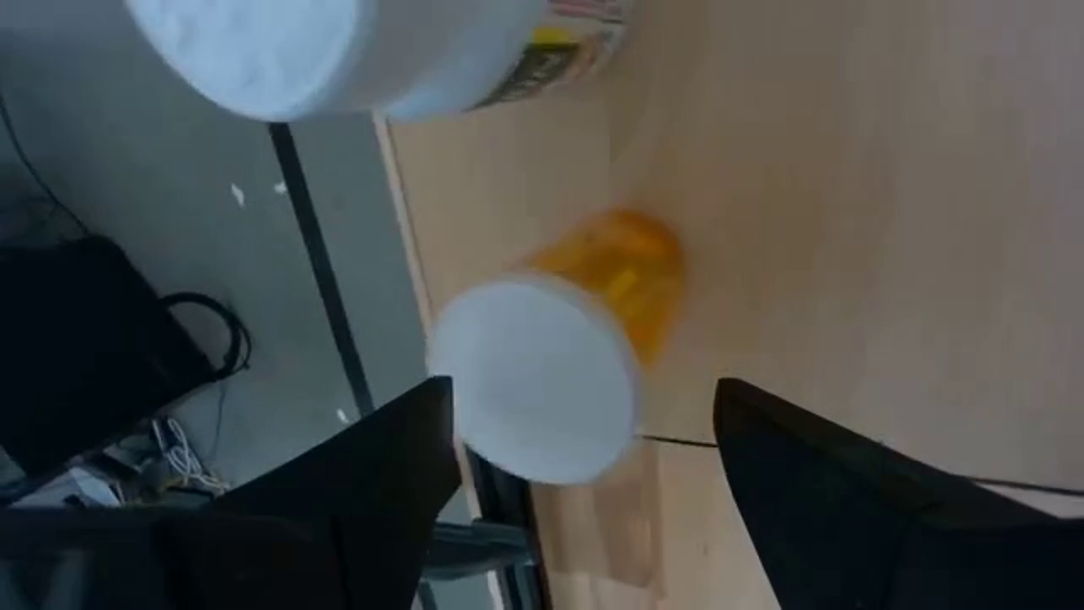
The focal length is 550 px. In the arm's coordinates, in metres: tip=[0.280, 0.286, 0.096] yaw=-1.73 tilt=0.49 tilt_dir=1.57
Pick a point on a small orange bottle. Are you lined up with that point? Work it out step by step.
Small orange bottle: pixel (568, 346)
Going straight down, the gripper lands at: (596, 405)
Offset right in the image ≈ -0.003 m
Offset up in the image ≈ 0.017 m
Image right, in the arm's axes = (cos(yaw), sin(yaw)) = (cos(-1.73), sin(-1.73)) = (-0.159, -0.987)
Image up, in the arm's axes = (-sin(yaw), cos(yaw)) = (0.987, -0.159)
Move = offset right × image right + offset up × image up = -0.003 × (-0.159, -0.987) + 0.017 × (0.987, -0.159) = (0.017, 0.000) m
Goal = tip + move = (0.280, 0.286) + (0.017, 0.000) = (0.297, 0.286) m
Length of the move = √(0.017² + 0.000²) = 0.017 m
Lined up (within 0.02 m)? 0.017 < 0.02, so yes
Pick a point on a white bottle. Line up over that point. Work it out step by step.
White bottle: pixel (365, 43)
Going straight down, the gripper lands at: (596, 405)
Offset right in the image ≈ -0.020 m
Offset up in the image ≈ 0.065 m
Image right, in the arm's axes = (cos(yaw), sin(yaw)) = (cos(-1.73), sin(-1.73)) = (-0.159, -0.987)
Image up, in the arm's axes = (-sin(yaw), cos(yaw)) = (0.987, -0.159)
Move = offset right × image right + offset up × image up = -0.020 × (-0.159, -0.987) + 0.065 × (0.987, -0.159) = (0.067, 0.009) m
Goal = tip + move = (0.280, 0.286) + (0.067, 0.009) = (0.347, 0.295) m
Length of the move = √(0.067² + 0.009²) = 0.068 m
Lined up before the move (within 0.02 m)? 0.068 ≥ 0.02, so no
